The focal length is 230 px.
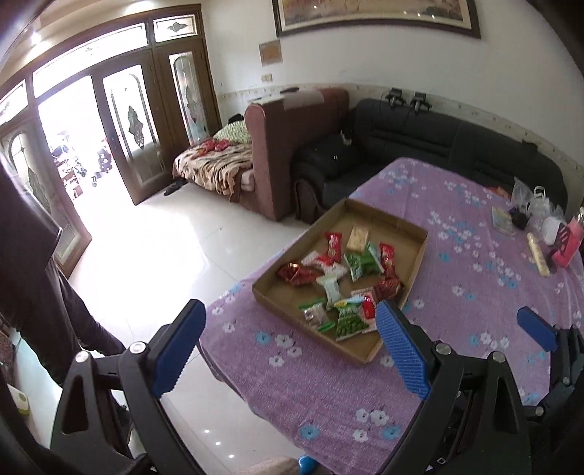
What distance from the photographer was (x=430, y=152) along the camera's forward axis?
4.037 ft

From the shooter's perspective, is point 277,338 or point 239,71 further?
point 239,71

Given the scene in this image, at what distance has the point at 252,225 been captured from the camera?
175.6 centimetres

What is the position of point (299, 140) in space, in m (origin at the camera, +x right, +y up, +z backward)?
(0.062, 0.685, -1.427)

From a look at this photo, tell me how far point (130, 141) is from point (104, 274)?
5.387 ft

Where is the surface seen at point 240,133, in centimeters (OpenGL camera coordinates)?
(-53.4, 115.2, -217.9)

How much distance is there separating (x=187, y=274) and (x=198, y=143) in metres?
1.906

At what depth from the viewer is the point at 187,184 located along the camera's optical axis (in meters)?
2.518

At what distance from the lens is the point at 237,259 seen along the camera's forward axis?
4.939 ft

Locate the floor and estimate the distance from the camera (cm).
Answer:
(164, 256), 159.6 cm

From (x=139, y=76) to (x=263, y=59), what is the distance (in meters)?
1.517

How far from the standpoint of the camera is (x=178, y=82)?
6.903 ft

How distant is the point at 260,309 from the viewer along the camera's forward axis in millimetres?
343

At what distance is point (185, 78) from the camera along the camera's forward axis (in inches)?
84.37

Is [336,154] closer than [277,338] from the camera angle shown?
No

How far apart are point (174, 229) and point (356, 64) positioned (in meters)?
2.157

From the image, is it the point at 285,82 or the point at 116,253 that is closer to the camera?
the point at 116,253

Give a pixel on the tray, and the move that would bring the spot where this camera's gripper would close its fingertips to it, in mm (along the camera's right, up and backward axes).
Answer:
(416,263), offset (230, -6, -231)

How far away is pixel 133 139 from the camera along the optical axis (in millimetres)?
2052
